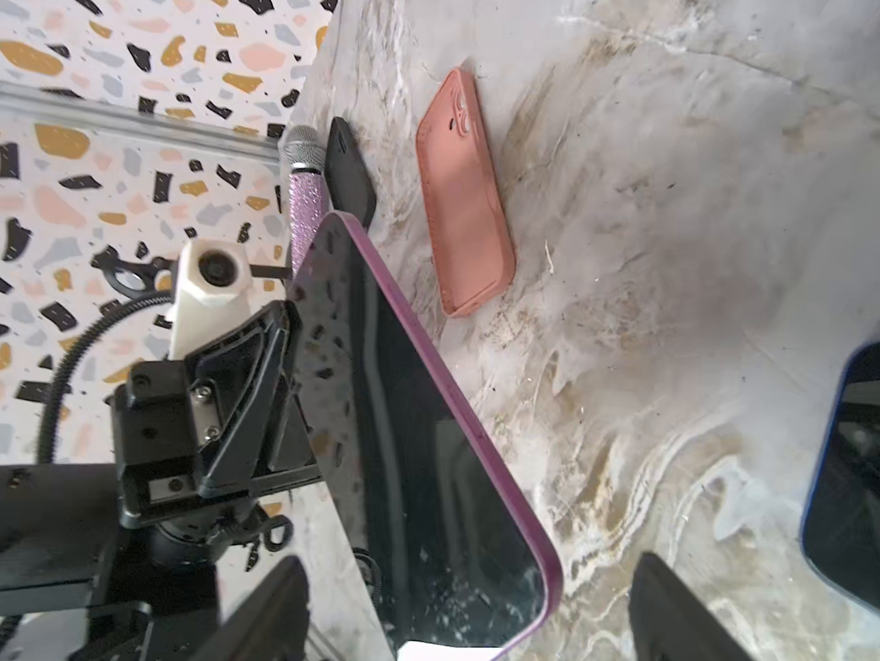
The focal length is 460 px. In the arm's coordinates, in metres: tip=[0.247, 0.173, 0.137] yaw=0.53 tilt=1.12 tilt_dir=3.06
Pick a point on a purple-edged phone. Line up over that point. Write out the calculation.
Purple-edged phone: pixel (454, 551)
Going straight down, the gripper lands at: (548, 554)
Gap right in the image: about -0.029 m
Gap up in the image: about -0.008 m
Image right, in the arm's axes = (cos(yaw), sin(yaw)) = (cos(0.53), sin(0.53)) = (0.863, 0.506)
Image up, in the arm's axes = (-sin(yaw), cos(yaw)) = (-0.506, 0.863)
Move = gap right * image right + gap up * image up = -0.029 * (0.863, 0.506) + (-0.008) * (-0.506, 0.863) = (-0.021, -0.022) m
Goal = tip + move = (0.247, 0.173) + (-0.021, -0.022) = (0.226, 0.151) m
Distance to move = sqrt((-0.021)^2 + (-0.022)^2) = 0.030 m
Already lined up (within 0.02 m)? 0.030 >= 0.02, so no
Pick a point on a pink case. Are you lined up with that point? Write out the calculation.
Pink case: pixel (458, 183)
Going straight down, the gripper lands at: (548, 554)
Gap right in the image: about -0.187 m
Gap up in the image: about 0.152 m
Image right, in the arm's axes = (cos(yaw), sin(yaw)) = (cos(0.53), sin(0.53)) = (0.863, 0.506)
Image up, in the arm's axes = (-sin(yaw), cos(yaw)) = (-0.506, 0.863)
Move = gap right * image right + gap up * image up = -0.187 * (0.863, 0.506) + 0.152 * (-0.506, 0.863) = (-0.238, 0.037) m
Goal = tip + move = (0.247, 0.173) + (-0.238, 0.037) = (0.009, 0.210) m
Distance to move = sqrt((-0.238)^2 + 0.037^2) = 0.241 m
Lined up (within 0.02 m)? 0.241 >= 0.02, so no
